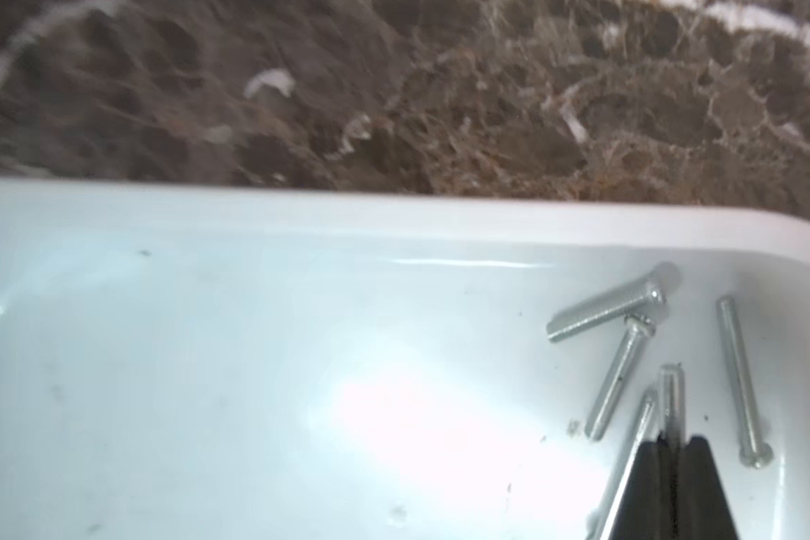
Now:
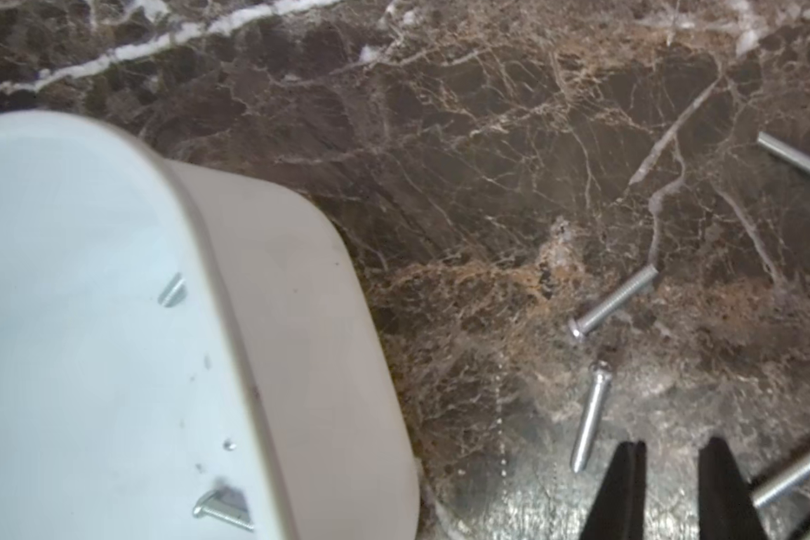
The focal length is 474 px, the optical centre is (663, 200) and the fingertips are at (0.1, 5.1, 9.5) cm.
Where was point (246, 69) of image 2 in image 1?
[739, 88]
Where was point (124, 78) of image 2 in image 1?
[571, 6]
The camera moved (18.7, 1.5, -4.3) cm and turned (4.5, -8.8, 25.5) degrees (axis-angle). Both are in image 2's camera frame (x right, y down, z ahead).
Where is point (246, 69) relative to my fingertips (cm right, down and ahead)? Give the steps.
In image 1: (739, 88)
Lens distortion: small
With the camera's turn undone = (739, 88) rotated by (-4.5, 8.8, -25.5) degrees = (763, 85)
Shift in x = 763 − 246 = 517 px
Pixels from centre = 763 − 663 = 100 px
Depth = (focal length × move right − pixels from centre × move ahead) / shift = (474 × 18.7 − 100 × (-4.3)) / 517 = (8863.8 − (-430)) / 517 = 9293.8 / 517 = 18.0 cm
Right of the camera ≈ -15.9 cm
Down from the camera ≈ -4.6 cm
From the fingertips = (right, down, depth) − fingertips = (-15.9, -4.6, 18.0) − (0.1, 5.1, 9.5) = (-16.0, -9.7, 8.5) cm
Would closing now pinch that exact spot? no
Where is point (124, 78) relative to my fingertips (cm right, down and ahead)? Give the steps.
In image 1: (571, 6)
Lens distortion: small
With the camera's turn undone = (571, 6) rotated by (-4.5, 8.8, -25.5) degrees = (582, 91)
Shift in x = 582 − 124 = 458 px
Pixels from centre = 582 − 663 = -81 px
Depth = (focal length × move right − pixels from centre × move ahead) / shift = (474 × 18.7 − (-81) × (-4.3)) / 458 = (8863.8 − 348.3) / 458 = 8515.5 / 458 = 18.6 cm
Right of the camera ≈ -21.2 cm
Down from the camera ≈ -4.5 cm
From the fingertips = (right, down, depth) − fingertips = (-21.2, -4.5, 18.6) − (0.1, 5.1, 9.5) = (-21.3, -9.6, 9.1) cm
Would closing now pinch that exact spot? no
